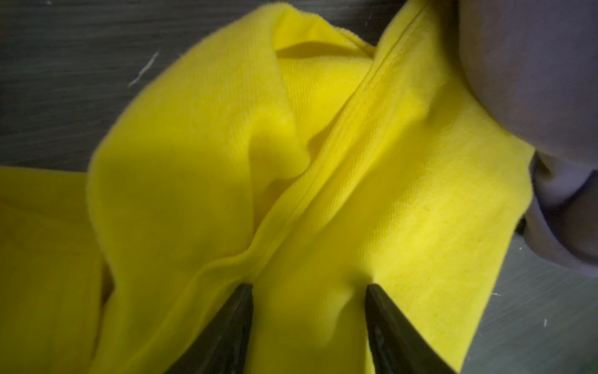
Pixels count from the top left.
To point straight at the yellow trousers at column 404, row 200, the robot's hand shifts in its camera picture up.
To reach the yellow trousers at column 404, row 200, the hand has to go right.
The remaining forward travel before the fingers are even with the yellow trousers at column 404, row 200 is 0.7 inches.
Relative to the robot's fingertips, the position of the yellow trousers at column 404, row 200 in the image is higher.
